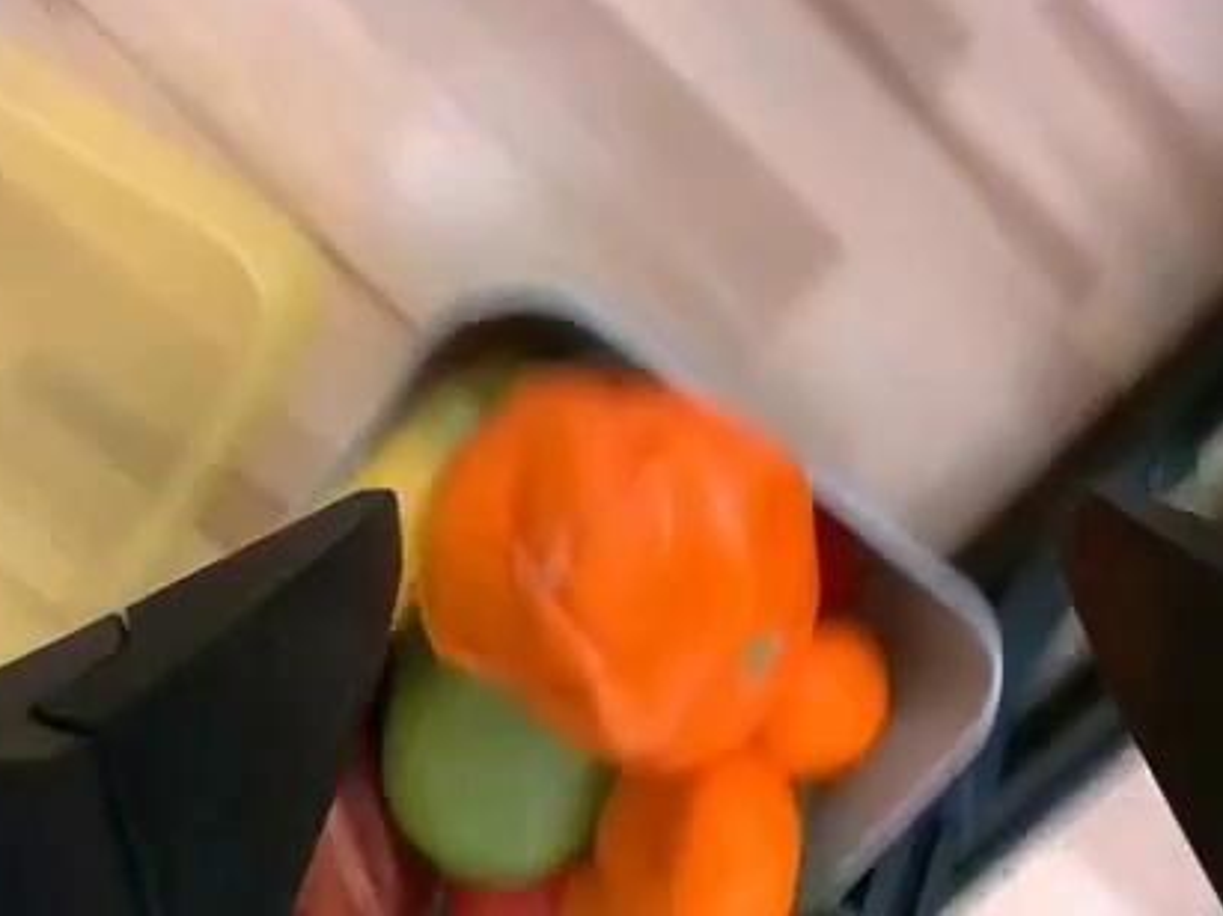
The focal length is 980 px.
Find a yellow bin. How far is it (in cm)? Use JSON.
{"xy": [19, 295], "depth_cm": 25.1}
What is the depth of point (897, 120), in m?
0.248
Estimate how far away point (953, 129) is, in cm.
24.9
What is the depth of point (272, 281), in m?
0.252
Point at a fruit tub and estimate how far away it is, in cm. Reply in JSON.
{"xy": [858, 810], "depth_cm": 20.9}
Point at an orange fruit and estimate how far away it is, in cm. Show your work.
Location: (825, 721)
Opposite edges: (795, 774), (869, 635)
Apparent span = sqrt((869 - 795)**2 + (774 - 635)**2) = 157 px
True span ~ 3.2 cm
Depth = focal length * true span / apparent span = 980 * 3.2 / 157 = 20.0 cm
